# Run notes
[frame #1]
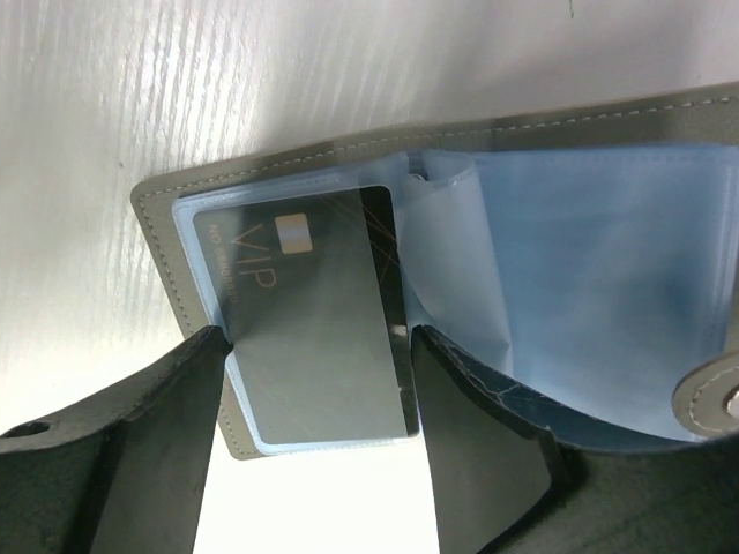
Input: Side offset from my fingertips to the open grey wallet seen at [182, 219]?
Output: left 3.8 centimetres
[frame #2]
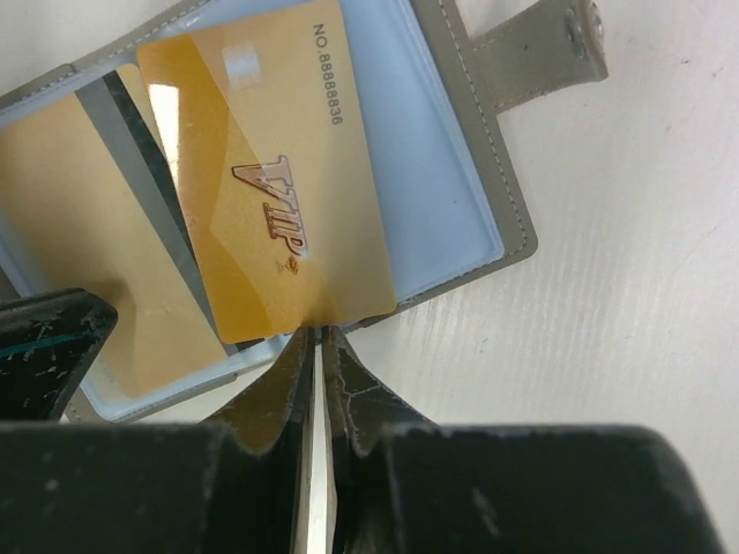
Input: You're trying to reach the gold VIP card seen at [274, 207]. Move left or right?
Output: left
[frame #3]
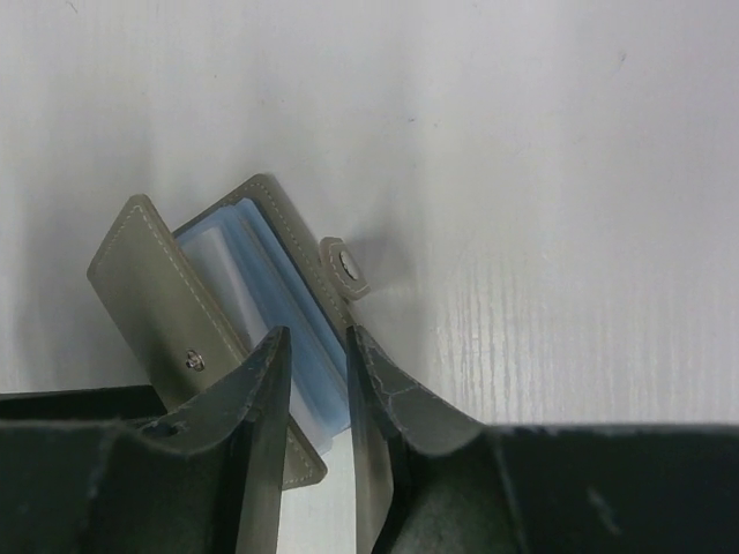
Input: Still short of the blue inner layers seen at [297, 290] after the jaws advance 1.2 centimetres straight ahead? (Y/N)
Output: Y
